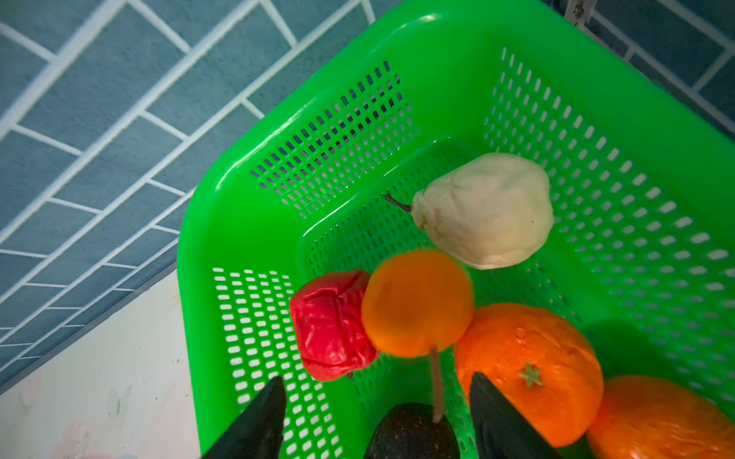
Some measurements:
(1) In standard image pixel coordinates, would the check x(the red fruit at (330, 325)) > x(the pale cream pear-shaped fruit at (485, 210)) pass?
Solution: no
(2) If the red fruit at (330, 325) shifted slightly left in the frame, would the horizontal distance between the red fruit at (330, 325) and the pale cream pear-shaped fruit at (485, 210) shrink?
Solution: no
(3) Sweeping your gaze up the frame from its lower edge, which would you notice first, the red fruit at (330, 325) or the pale cream pear-shaped fruit at (485, 210)?
Solution: the red fruit
